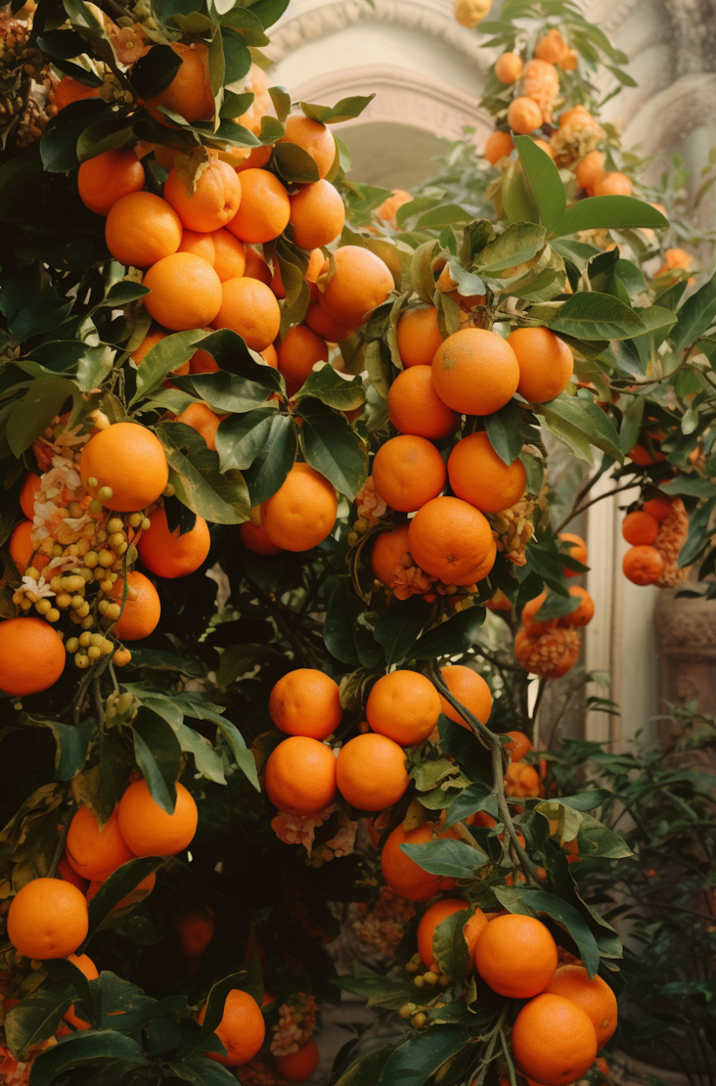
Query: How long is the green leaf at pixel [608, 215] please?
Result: About 9.6 cm
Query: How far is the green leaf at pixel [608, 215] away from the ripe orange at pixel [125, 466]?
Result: About 51.9 cm
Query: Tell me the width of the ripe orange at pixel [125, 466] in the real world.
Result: About 6.7 cm
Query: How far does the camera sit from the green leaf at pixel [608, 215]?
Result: About 102.7 cm
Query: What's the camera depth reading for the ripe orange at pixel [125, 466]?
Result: About 82.0 cm
